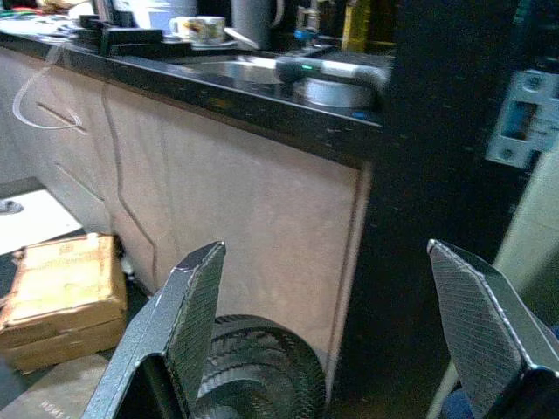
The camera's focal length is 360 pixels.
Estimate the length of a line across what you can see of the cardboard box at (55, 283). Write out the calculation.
Actual span ≈ 36.9 cm
Endpoints: (46, 242), (72, 359)
Apparent span = √((72 - 46)² + (359 - 242)²) = 120 px
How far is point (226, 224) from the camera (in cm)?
71.6
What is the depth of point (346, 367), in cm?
52.2
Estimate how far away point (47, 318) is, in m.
0.913
